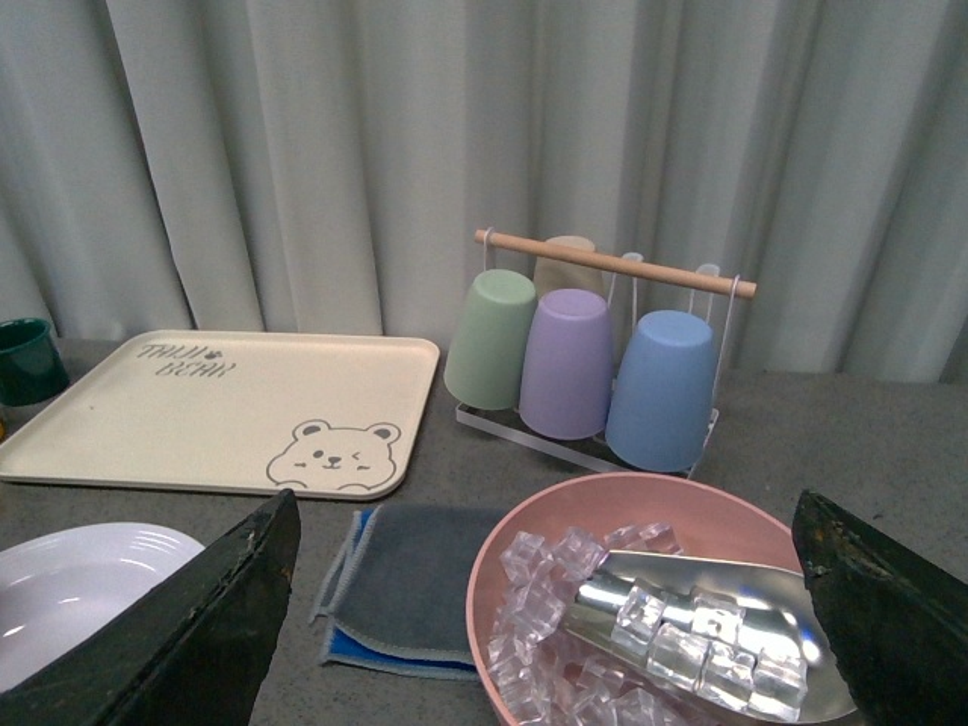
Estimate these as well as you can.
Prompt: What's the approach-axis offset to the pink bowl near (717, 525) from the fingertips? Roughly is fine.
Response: 8 in

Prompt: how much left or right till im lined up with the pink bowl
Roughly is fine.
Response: right 5 in

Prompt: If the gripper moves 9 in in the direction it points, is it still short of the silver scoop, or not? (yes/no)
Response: no

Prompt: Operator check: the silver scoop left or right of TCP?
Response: right

